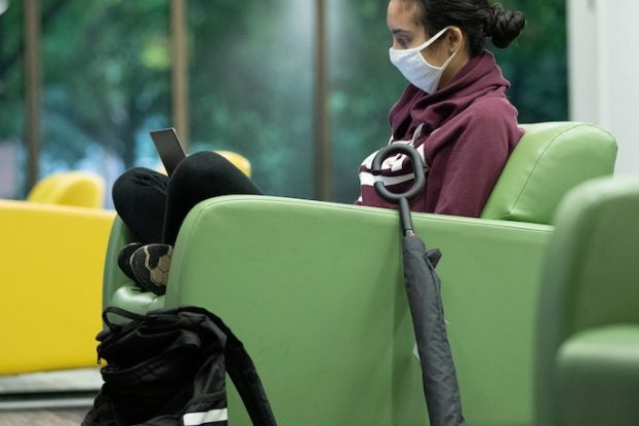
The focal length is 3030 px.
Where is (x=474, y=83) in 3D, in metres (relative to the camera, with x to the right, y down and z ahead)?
(0.33, -0.28, 6.47)

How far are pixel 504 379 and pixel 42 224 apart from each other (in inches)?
149

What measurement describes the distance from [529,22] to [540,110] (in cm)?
56

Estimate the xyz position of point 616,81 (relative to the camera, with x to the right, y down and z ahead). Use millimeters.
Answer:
(1254, -554, 12802)

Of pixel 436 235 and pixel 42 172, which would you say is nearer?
pixel 436 235

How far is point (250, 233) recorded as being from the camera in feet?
18.4

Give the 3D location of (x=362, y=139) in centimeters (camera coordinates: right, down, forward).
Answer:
(27, -46, 1891)

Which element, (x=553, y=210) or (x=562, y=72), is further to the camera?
(x=562, y=72)

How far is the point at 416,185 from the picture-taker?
18.8 ft

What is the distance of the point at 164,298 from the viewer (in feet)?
19.6

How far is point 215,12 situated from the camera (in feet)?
61.7

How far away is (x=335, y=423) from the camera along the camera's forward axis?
18.9 feet

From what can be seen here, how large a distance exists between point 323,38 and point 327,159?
2.47ft

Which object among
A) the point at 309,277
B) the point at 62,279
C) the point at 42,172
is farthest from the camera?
the point at 42,172

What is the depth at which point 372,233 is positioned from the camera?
5776mm

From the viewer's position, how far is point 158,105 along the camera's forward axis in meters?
18.7

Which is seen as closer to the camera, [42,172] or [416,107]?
[416,107]

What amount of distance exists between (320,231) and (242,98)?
13.2 meters

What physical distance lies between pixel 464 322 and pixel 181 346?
85 cm

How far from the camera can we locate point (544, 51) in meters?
19.0

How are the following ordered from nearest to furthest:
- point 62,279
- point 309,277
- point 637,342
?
1. point 637,342
2. point 309,277
3. point 62,279

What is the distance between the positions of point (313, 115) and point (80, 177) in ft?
26.5

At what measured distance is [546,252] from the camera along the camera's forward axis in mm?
3888
